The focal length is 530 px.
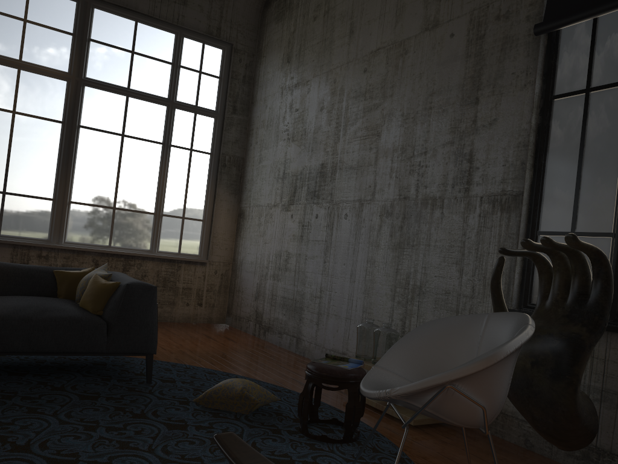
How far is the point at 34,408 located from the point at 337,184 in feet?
12.7

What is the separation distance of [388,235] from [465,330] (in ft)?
8.04

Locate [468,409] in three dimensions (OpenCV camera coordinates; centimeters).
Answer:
(72, 73, 243)

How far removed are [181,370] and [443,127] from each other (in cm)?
331

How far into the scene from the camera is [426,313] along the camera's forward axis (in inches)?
189

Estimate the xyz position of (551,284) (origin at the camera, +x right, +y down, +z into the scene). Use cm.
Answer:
(155, 22, 342)

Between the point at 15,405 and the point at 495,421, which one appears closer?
the point at 15,405

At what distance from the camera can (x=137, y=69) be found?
762 cm

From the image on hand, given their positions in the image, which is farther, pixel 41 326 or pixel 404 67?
pixel 404 67

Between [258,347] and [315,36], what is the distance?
4080 mm

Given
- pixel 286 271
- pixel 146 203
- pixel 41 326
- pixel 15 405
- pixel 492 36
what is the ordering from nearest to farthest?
pixel 15 405 → pixel 41 326 → pixel 492 36 → pixel 286 271 → pixel 146 203

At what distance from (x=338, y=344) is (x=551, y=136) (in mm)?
3040

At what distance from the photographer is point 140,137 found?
768cm

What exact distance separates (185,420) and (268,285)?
384cm

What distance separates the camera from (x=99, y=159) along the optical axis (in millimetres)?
7406

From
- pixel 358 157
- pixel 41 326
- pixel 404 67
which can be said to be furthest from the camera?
pixel 358 157

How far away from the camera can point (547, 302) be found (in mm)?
3366

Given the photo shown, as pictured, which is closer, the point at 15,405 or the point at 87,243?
the point at 15,405

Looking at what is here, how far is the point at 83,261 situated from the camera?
729 cm

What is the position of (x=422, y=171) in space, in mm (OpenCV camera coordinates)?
(1068, -735, 5047)

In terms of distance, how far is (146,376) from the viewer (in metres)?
4.43

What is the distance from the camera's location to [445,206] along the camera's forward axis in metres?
4.76

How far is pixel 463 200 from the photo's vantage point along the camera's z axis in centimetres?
459
